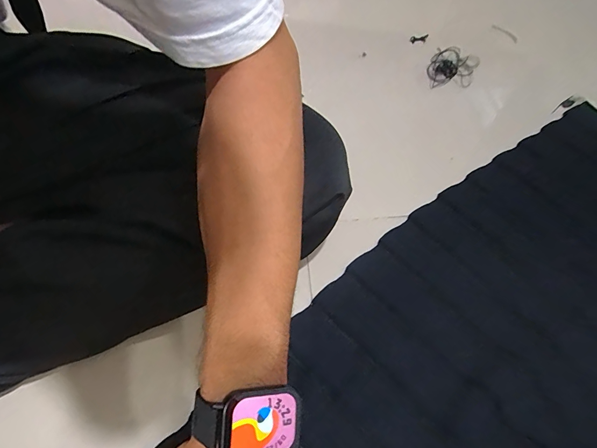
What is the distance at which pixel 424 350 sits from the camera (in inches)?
13.44

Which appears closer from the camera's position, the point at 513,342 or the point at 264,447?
the point at 264,447

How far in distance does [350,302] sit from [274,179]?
6.91 inches

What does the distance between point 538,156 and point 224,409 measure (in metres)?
0.465

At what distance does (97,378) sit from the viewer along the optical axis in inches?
12.67

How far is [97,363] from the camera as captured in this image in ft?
1.072

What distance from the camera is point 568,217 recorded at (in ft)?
1.385

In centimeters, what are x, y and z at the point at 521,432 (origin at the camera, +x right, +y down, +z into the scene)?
(18.5, 17.2, 30.6)

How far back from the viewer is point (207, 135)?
0.830ft

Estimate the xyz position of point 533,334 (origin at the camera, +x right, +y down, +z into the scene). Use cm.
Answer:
(22.9, 10.8, 36.1)

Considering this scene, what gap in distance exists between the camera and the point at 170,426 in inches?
11.93

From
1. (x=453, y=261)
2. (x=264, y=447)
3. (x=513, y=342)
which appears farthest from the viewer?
(x=453, y=261)

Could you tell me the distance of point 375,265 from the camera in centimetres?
38.3

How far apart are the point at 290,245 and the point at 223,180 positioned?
6.0cm

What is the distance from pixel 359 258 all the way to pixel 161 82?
9.71 inches

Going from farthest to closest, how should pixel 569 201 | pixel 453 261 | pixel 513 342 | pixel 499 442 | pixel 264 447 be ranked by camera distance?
1. pixel 569 201
2. pixel 453 261
3. pixel 513 342
4. pixel 499 442
5. pixel 264 447

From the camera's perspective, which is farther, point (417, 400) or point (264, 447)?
point (417, 400)

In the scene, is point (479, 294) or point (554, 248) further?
point (554, 248)

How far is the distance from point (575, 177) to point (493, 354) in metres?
0.269

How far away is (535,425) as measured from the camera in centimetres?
30.9

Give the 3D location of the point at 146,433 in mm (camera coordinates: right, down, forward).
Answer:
(-124, 170, 301)

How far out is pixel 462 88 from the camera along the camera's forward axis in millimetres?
523

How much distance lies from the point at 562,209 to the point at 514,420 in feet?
0.826
